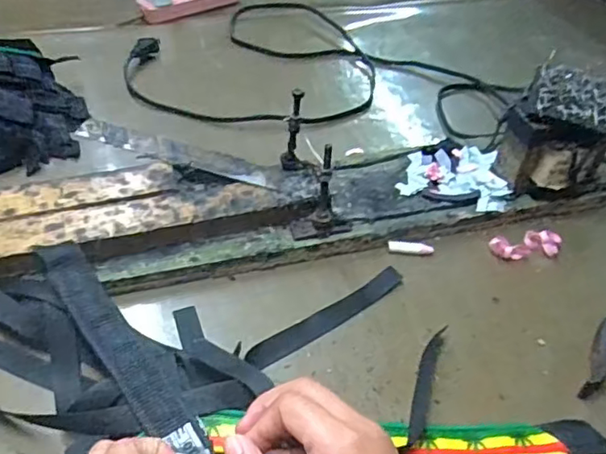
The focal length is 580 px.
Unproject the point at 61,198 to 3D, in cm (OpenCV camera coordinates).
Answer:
(-18.6, -2.2, 45.0)

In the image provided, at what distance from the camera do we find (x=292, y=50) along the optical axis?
0.76 meters

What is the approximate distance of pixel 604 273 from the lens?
49.4cm

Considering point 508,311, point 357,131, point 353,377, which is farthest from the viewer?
point 357,131

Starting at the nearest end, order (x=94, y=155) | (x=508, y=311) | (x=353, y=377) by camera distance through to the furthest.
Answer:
(x=353, y=377) < (x=508, y=311) < (x=94, y=155)

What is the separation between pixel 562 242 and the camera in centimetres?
50.9

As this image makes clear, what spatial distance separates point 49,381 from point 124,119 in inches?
11.91

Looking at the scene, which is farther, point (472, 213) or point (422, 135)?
point (422, 135)

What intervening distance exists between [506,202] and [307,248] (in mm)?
190

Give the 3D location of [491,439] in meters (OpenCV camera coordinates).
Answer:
(0.121, 0.136, 0.366)

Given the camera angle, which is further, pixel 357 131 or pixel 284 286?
pixel 357 131

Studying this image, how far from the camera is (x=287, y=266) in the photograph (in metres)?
0.47

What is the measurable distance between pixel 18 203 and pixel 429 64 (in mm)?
542

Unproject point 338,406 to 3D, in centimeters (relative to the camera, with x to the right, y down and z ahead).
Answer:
(1.8, 9.2, 29.4)

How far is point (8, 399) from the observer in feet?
1.21

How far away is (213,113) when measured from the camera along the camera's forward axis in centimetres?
61.7

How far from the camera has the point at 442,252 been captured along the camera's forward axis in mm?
495

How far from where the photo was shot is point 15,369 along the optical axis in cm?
38.5

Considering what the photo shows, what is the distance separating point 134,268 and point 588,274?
0.37 m

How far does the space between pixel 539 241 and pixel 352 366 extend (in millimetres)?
214

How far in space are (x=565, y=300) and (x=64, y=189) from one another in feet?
1.33

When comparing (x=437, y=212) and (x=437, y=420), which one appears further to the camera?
(x=437, y=212)

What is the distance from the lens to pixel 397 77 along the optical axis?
2.346 feet
